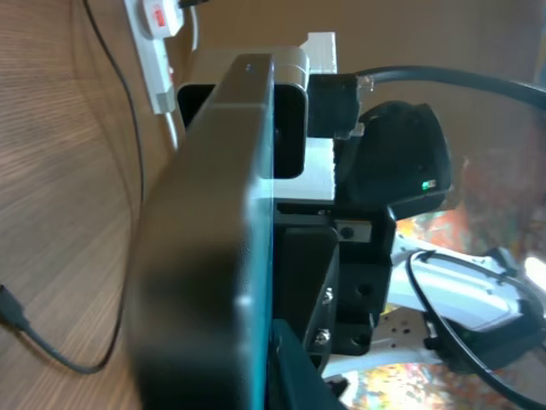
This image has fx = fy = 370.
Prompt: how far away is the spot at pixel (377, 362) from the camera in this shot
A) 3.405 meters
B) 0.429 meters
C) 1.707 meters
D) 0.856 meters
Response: B

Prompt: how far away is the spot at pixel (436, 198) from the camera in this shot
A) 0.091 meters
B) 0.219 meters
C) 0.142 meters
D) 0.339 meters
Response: B

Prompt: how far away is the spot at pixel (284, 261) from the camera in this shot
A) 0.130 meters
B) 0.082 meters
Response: A

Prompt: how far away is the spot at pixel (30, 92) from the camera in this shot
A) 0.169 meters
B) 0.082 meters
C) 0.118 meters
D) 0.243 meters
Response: D

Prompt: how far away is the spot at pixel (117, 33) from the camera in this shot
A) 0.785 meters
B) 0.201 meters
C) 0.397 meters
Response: C

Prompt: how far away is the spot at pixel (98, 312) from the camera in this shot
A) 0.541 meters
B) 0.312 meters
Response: B

